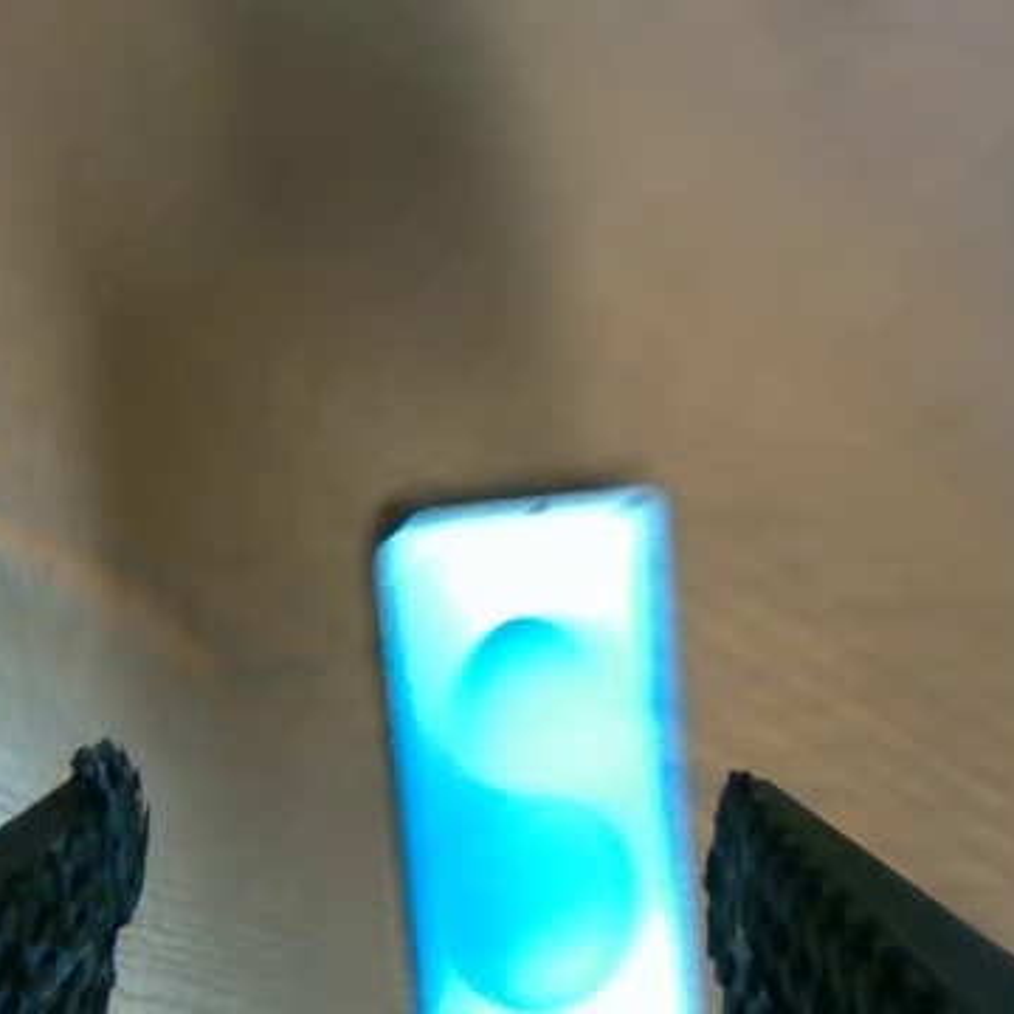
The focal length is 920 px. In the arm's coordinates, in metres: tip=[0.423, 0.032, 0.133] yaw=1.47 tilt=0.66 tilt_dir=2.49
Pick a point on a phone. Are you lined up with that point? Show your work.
Phone: at (525, 578)
Going straight down, the gripper lands at: (208, 696)
Gap right in the image ≈ 0.078 m
Gap up in the image ≈ 0.029 m
Image right, in the arm's axes = (cos(yaw), sin(yaw)) = (cos(1.47), sin(1.47)) = (0.101, 0.995)
Image up, in the arm's axes = (-sin(yaw), cos(yaw)) = (-0.995, 0.101)
Move = gap right × image right + gap up × image up = 0.078 × (0.101, 0.995) + 0.029 × (-0.995, 0.101) = (-0.021, 0.081) m
Target = tip + move = (0.423, 0.032) + (-0.021, 0.081) = (0.402, 0.113) m
Distance to move = √((-0.021)² + 0.081²) = 0.084 m
Lined up (within 0.02 m)? 0.084 ≥ 0.02, so no
